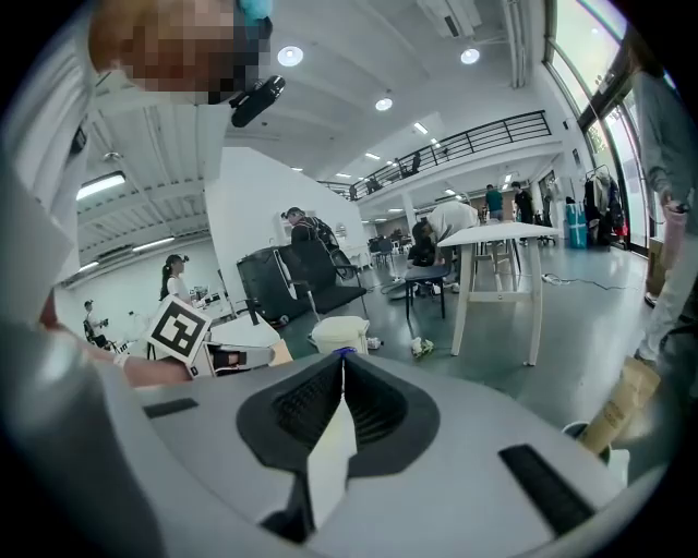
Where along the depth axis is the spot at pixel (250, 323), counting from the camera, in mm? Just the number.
1031
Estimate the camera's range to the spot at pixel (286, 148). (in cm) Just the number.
534.6
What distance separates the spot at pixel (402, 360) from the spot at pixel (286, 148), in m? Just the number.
7.587
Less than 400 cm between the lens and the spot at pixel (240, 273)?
yes
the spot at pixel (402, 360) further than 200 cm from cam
no
